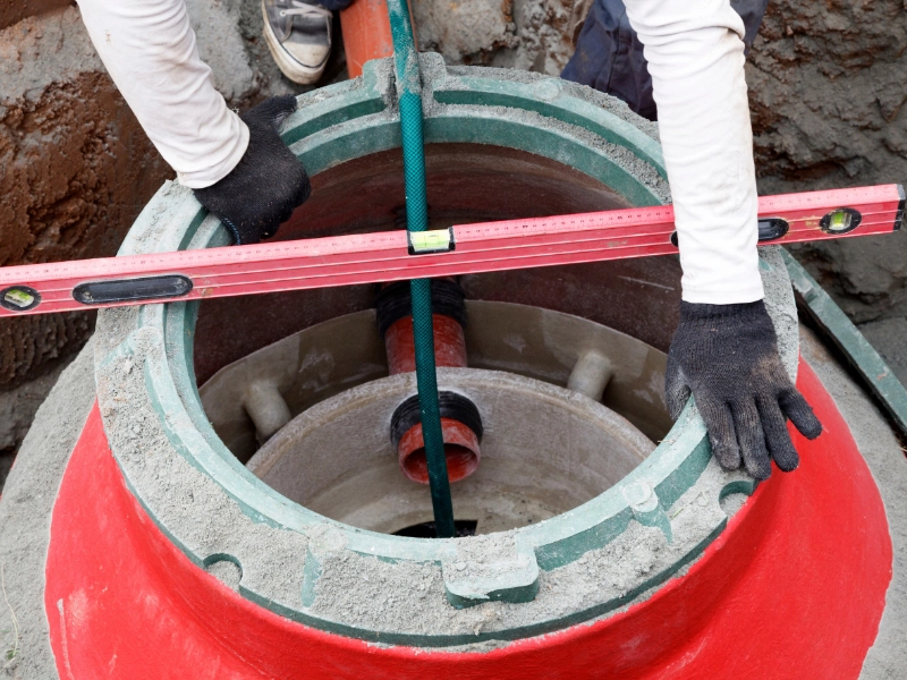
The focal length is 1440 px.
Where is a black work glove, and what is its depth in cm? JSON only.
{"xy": [737, 384], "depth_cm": 155.0}
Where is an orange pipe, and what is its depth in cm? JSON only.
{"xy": [441, 345], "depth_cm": 218.5}
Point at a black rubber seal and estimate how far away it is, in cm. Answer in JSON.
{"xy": [446, 408], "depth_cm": 207.3}
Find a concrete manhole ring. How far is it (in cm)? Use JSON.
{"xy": [335, 549], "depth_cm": 141.7}
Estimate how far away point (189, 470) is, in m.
1.483
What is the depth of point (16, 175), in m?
2.146
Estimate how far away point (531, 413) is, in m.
2.150
